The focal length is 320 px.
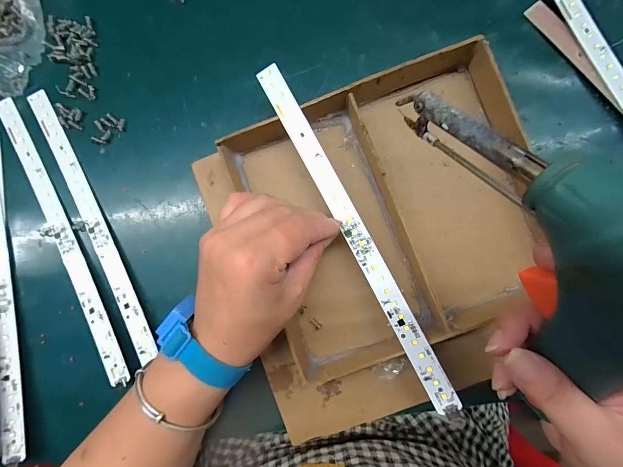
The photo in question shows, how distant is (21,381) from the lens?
0.927 ft

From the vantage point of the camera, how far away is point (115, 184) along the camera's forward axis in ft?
0.977

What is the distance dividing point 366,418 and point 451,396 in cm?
7.7

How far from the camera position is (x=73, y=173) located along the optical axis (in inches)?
11.67

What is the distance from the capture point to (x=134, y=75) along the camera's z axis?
0.303m

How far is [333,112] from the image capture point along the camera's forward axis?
0.279 m

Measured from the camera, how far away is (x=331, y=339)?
0.272m

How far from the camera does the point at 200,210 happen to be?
0.951 feet

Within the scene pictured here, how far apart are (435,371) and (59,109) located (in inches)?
15.37

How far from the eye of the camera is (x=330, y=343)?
27.2cm

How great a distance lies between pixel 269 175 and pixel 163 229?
108 millimetres

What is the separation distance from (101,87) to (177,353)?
258 millimetres

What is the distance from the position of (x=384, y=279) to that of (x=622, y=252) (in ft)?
0.461

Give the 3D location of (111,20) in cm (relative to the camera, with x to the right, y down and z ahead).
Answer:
(-18.9, -20.1, 30.5)

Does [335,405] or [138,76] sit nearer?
[335,405]

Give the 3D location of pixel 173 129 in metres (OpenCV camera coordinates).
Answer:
(-0.127, -0.096, 0.297)

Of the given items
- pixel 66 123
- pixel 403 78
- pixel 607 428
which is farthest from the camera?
pixel 66 123

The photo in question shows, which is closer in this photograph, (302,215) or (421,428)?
(302,215)

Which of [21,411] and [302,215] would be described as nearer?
[302,215]

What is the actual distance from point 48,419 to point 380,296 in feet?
0.993

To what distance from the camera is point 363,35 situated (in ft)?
0.949

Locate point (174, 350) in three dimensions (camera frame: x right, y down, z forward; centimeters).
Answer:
(-8.8, 7.5, 20.7)

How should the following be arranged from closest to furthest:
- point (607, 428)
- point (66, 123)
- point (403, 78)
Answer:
point (607, 428) → point (403, 78) → point (66, 123)
